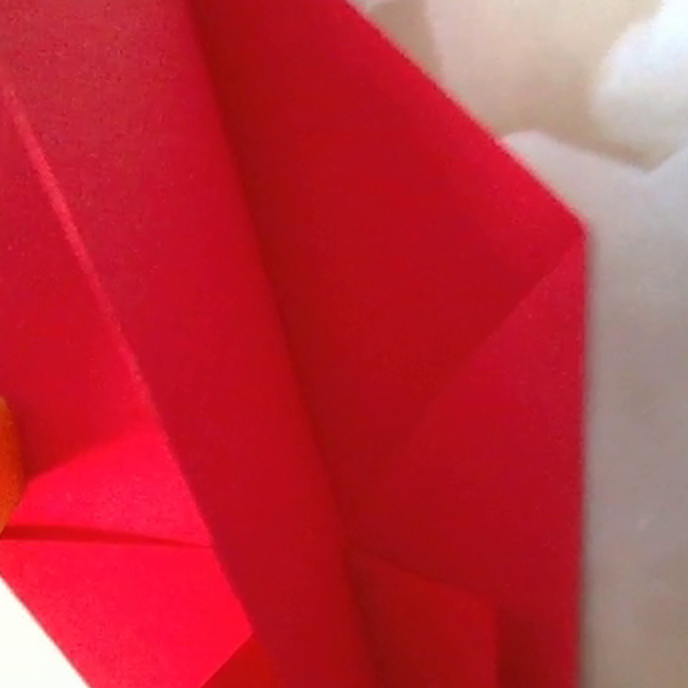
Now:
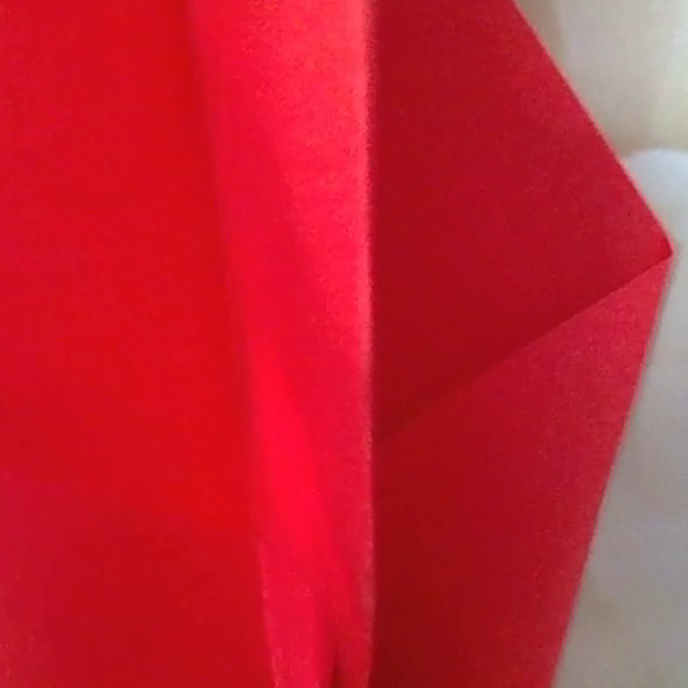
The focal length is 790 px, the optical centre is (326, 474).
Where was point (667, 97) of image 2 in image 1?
[515, 92]
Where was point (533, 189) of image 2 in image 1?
[434, 179]
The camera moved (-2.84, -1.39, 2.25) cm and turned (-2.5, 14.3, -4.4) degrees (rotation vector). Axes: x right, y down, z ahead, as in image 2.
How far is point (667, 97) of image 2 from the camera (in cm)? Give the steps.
Same point in image 1: (515, 92)
Lens distortion: small
Without the rotation = (515, 92) rotated by (2.5, -14.3, 4.4) degrees = (346, 70)
Disparity in x = 346 - 667 = -321 px
Pixels from centre = 346 - 326 = 20 px
Depth = (focal length * move right - pixels from centre * move ahead) / disparity = (790 * (-2.84) - 20 * 2.25) / (-321) = (-2243.6 - 45) / (-321) = -2288.6 / (-321) = 7.1 cm
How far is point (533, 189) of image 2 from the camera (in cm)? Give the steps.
Same point in image 1: (434, 179)
Lens distortion: small
Without the rotation = (434, 179) rotated by (2.5, -14.3, 4.4) degrees = (260, 143)
Disparity in x = 260 - 533 = -273 px
Pixels from centre = 260 - 326 = -66 px
Depth = (focal length * move right - pixels from centre * move ahead) / disparity = (790 * (-2.84) - (-66) * 2.25) / (-273) = (-2243.6 - (-148.5)) / (-273) = -2095.1 / (-273) = 7.7 cm
